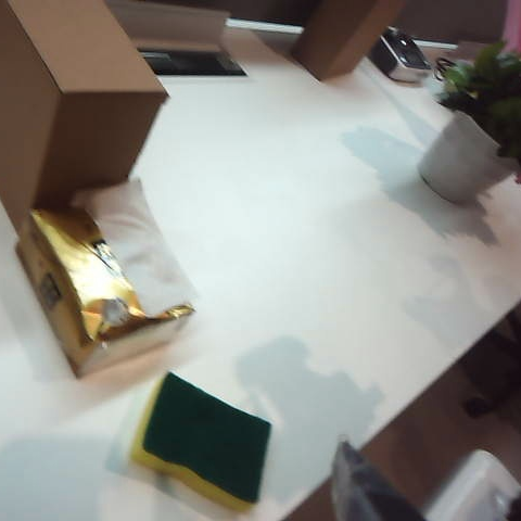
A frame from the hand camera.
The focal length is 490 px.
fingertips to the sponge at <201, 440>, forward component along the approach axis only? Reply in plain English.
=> The axial distance from the jaws to the sponge at <201, 440> is 0.203 m.
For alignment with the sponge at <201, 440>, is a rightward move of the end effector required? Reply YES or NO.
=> YES
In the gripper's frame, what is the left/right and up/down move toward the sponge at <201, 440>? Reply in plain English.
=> The sideways and vertical offset from the gripper's axis to the sponge at <201, 440> is 0.016 m right and 0.227 m down.
